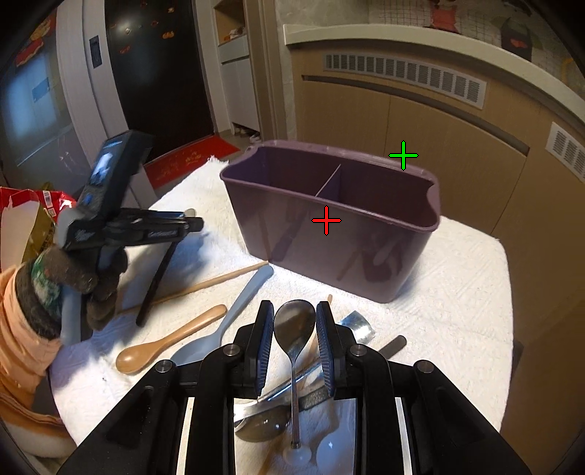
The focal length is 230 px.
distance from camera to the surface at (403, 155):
61.6cm
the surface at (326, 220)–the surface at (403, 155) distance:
62.5cm
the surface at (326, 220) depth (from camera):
16.2cm
